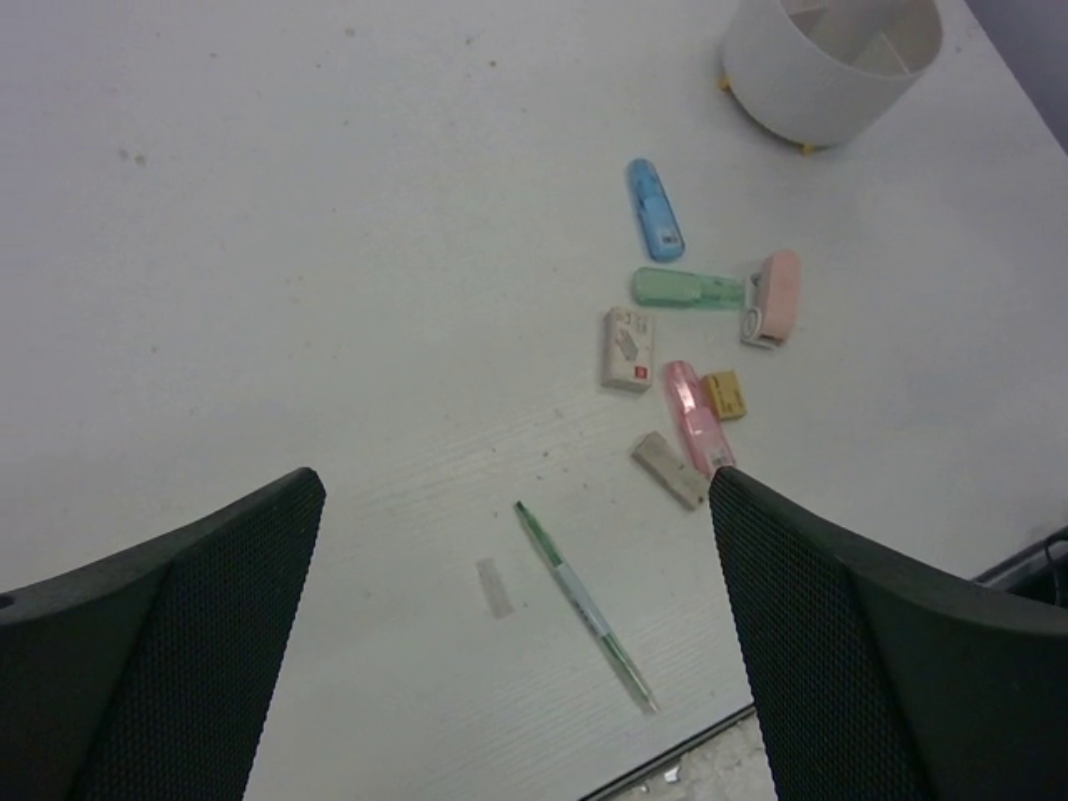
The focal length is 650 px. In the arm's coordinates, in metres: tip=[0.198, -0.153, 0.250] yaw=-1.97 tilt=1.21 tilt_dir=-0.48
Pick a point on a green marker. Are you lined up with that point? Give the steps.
Green marker: at (569, 583)
Spot straight below the gripper: (435, 595)
Offset right in the image: about 0.078 m
Offset up in the image: about 0.008 m
Image right, in the arm's axes = (cos(yaw), sin(yaw)) = (cos(-1.97), sin(-1.97)) = (-0.389, -0.921)
Image up, in the arm's axes = (-sin(yaw), cos(yaw)) = (0.921, -0.389)
Move = offset right * image right + offset up * image up = 0.078 * (-0.389, -0.921) + 0.008 * (0.921, -0.389) = (-0.023, -0.075) m
Goal = tip + move = (0.198, -0.153) + (-0.023, -0.075) = (0.175, -0.228) m
Length of the move = sqrt((-0.023)^2 + (-0.075)^2) = 0.078 m
Lined up (within 0.02 m)? 0.078 >= 0.02, so no
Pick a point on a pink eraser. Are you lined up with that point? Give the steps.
Pink eraser: at (770, 317)
Spot straight below the gripper: (435, 595)
Offset right in the image: about 0.217 m
Offset up in the image: about 0.185 m
Image right, in the arm's axes = (cos(yaw), sin(yaw)) = (cos(-1.97), sin(-1.97)) = (-0.389, -0.921)
Image up, in the arm's axes = (-sin(yaw), cos(yaw)) = (0.921, -0.389)
Move = offset right * image right + offset up * image up = 0.217 * (-0.389, -0.921) + 0.185 * (0.921, -0.389) = (0.086, -0.272) m
Goal = tip + move = (0.198, -0.153) + (0.086, -0.272) = (0.284, -0.425) m
Length of the move = sqrt(0.086^2 + (-0.272)^2) = 0.285 m
Lined up (within 0.02 m)? 0.285 >= 0.02, so no
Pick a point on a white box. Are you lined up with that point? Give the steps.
White box: at (628, 329)
Spot straight below the gripper: (435, 595)
Offset right in the image: about 0.118 m
Offset up in the image: about 0.171 m
Image right, in the arm's axes = (cos(yaw), sin(yaw)) = (cos(-1.97), sin(-1.97)) = (-0.389, -0.921)
Image up, in the arm's axes = (-sin(yaw), cos(yaw)) = (0.921, -0.389)
Move = offset right * image right + offset up * image up = 0.118 * (-0.389, -0.921) + 0.171 * (0.921, -0.389) = (0.112, -0.175) m
Goal = tip + move = (0.198, -0.153) + (0.112, -0.175) = (0.310, -0.328) m
Length of the move = sqrt(0.112^2 + (-0.175)^2) = 0.208 m
Lined up (within 0.02 m)? 0.208 >= 0.02, so no
